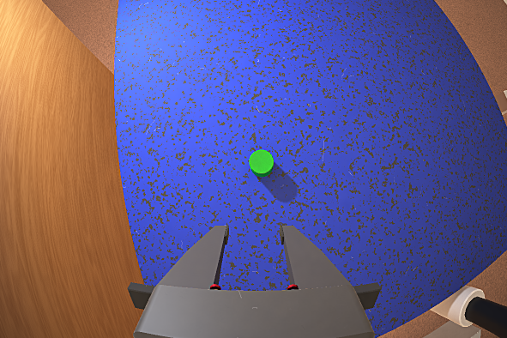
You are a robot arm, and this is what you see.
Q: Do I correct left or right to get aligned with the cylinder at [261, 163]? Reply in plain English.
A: In the photo, the cylinder at [261, 163] is found to the right of the gripper.
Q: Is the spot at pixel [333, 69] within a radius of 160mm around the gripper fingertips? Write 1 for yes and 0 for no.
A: 0
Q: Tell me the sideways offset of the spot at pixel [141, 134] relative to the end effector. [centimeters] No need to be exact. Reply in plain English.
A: Laterally, the spot at pixel [141, 134] lies away from the gripper tips by 22cm to the left.
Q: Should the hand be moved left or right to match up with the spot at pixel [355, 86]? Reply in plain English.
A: The spot at pixel [355, 86] lies to the gripper's right.
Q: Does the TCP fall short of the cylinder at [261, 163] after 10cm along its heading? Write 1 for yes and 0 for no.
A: 1
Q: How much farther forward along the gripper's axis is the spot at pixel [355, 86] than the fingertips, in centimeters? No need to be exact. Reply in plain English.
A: The spot at pixel [355, 86] lies ahead of the gripper tips, along the gripper axis, by 31cm.
